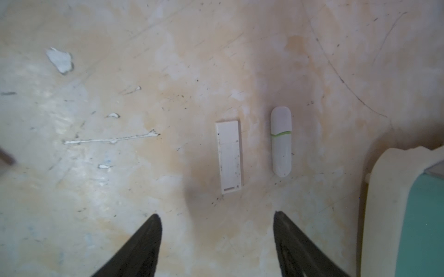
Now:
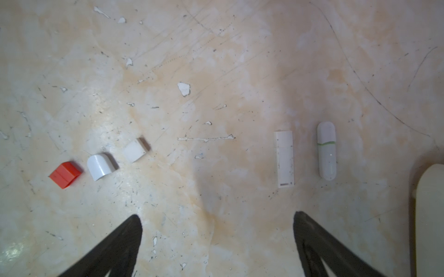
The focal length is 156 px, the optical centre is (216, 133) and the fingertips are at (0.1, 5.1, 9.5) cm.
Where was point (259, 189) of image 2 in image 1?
[199, 197]
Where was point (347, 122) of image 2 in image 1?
[306, 106]
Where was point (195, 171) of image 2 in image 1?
[102, 186]
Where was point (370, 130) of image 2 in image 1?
[330, 114]
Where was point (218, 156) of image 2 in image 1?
[136, 161]
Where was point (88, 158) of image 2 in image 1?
out of view
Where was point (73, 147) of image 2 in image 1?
out of view
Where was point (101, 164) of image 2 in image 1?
out of view
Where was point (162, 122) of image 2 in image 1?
[29, 118]
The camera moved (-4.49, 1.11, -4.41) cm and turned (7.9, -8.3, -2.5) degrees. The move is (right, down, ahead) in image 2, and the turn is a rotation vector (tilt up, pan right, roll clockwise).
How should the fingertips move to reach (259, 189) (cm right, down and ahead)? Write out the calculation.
In image 1: (199, 197)
Lens distortion: small
With the camera's turn undone = (199, 197) rotated by (-7.9, 8.3, 2.5) degrees = (218, 223)
Disparity in x = 218 - 259 = -41 px
Pixels from centre = 218 - 216 = 2 px
Depth = (focal length × move right - pixels from centre × move ahead) / disparity = (156 × (-4.49) - 2 × (-4.41)) / (-41) = (-700.44 - (-8.82)) / (-41) = -691.62 / (-41) = 16.9 cm
Right of the camera ≈ 4.7 cm
Down from the camera ≈ 5.7 cm
Offset = (right, down, depth) - fingertips = (4.7, 5.7, 16.9) - (0.1, 5.1, 9.5) = (4.6, 0.6, 7.4) cm
Between the fingers? no
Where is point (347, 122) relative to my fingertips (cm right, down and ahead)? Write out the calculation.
In image 1: (306, 106)
Lens distortion: small
With the camera's turn undone = (306, 106) rotated by (-7.9, 8.3, 2.5) degrees = (338, 131)
Disparity in x = 338 - 347 = -9 px, too small to triangulate
Depth by eye ≈ 17.8 cm
Right of the camera = (x - centre x) × depth / focal length = (347 - 216) × 17.8 / 156 = 14.9 cm
Down from the camera = (y - centre y) × depth / focal length = (122 - 133) × 17.8 / 156 = -1.3 cm
Offset = (right, down, depth) - fingertips = (14.9, -1.3, 17.8) - (0.1, 5.1, 9.5) = (14.8, -6.4, 8.3) cm
Between the fingers? no
